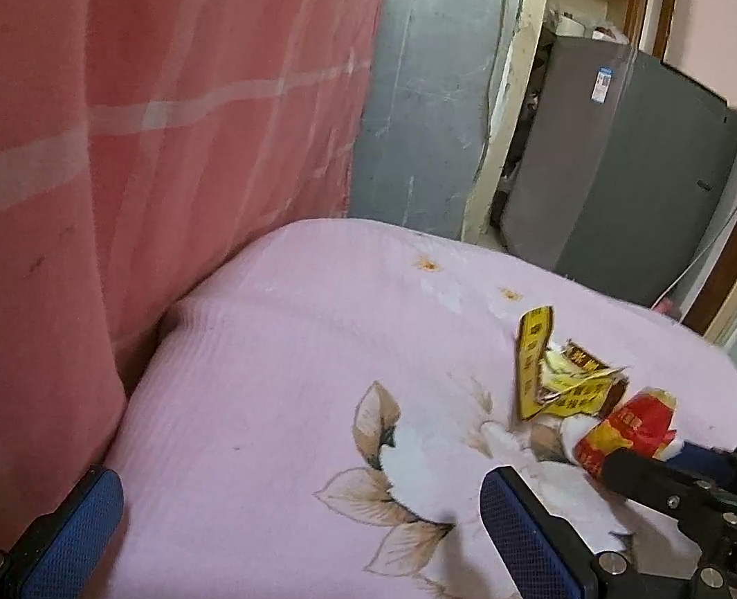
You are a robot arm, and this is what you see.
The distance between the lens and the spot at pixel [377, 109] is 62 cm.
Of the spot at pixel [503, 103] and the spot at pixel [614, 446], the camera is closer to the spot at pixel [614, 446].
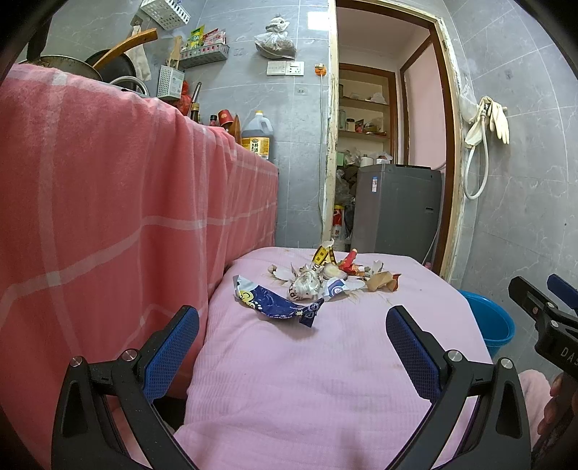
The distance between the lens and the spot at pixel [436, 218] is 128 cm.
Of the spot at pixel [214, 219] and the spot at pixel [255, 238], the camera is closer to the spot at pixel [214, 219].
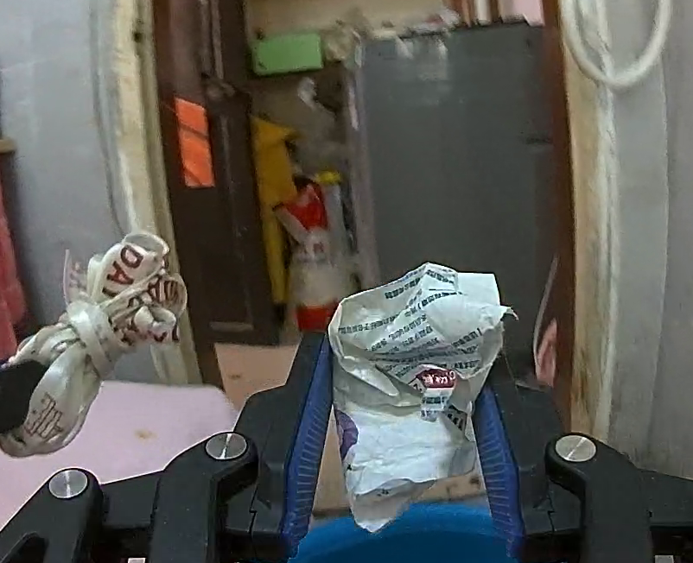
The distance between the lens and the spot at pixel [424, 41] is 103 cm.
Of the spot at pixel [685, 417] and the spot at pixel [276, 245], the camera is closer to the spot at pixel [685, 417].
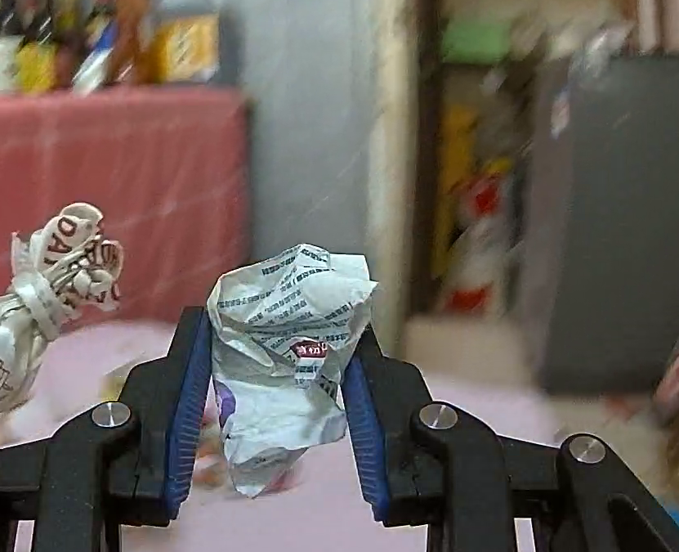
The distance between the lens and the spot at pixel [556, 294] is 113 cm.
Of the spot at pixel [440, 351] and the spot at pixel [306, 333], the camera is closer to the spot at pixel [306, 333].
